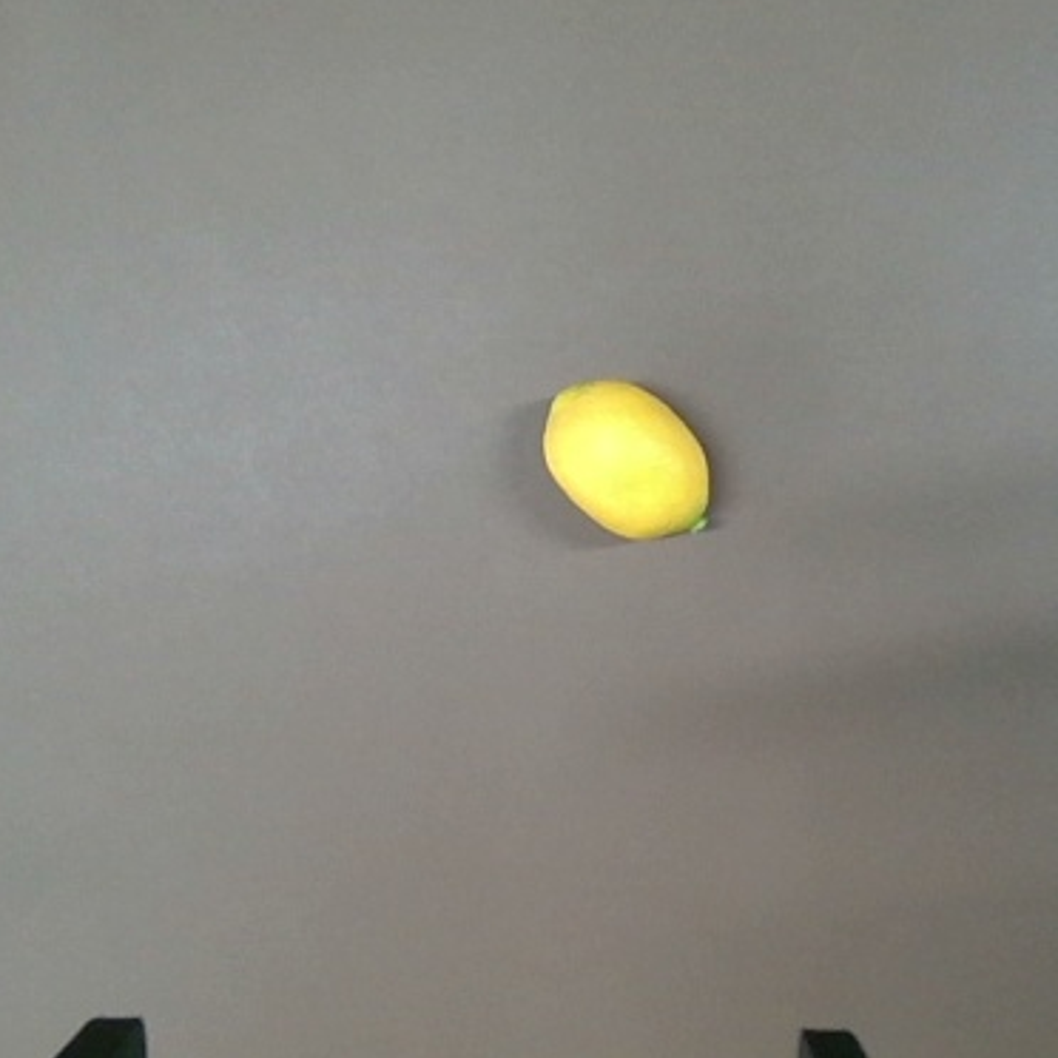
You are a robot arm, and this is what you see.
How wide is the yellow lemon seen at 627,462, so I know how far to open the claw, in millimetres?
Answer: About 77 mm, judging by the image.
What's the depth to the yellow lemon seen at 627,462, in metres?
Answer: I'd say 0.502 m.
